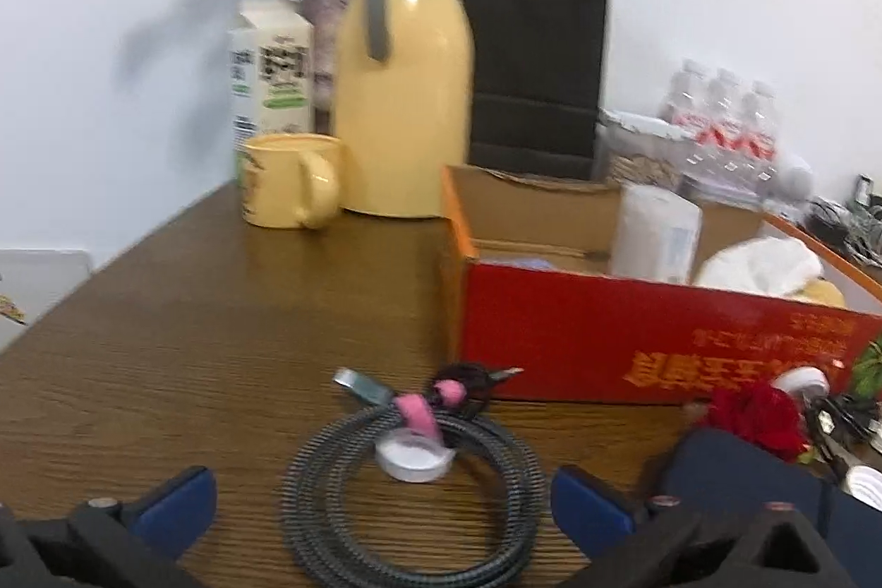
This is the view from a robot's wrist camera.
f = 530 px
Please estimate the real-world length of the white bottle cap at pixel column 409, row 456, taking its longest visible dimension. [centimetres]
3.1cm end to end.

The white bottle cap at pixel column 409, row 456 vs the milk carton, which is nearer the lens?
The white bottle cap is in front.

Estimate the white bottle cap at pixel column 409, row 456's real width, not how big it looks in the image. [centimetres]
My estimate is 2.1cm.

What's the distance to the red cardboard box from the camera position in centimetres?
22.6cm or so.

